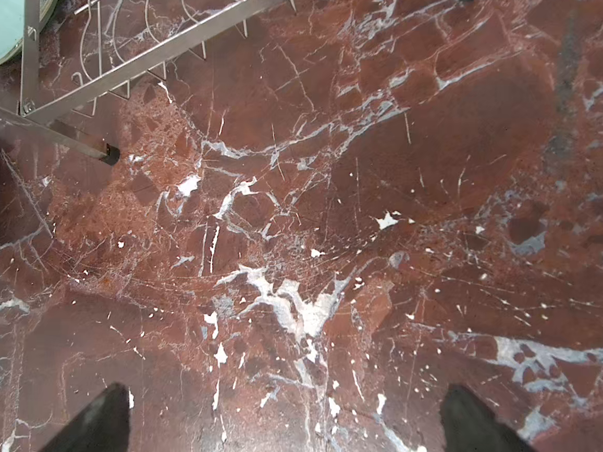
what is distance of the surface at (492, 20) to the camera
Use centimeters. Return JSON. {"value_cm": 23}
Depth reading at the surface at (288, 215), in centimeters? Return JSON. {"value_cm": 25}
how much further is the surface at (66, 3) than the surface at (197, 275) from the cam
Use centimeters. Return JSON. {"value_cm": 11}
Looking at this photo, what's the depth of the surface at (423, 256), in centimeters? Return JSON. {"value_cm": 22}
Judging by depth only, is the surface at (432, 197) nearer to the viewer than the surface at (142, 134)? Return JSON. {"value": true}
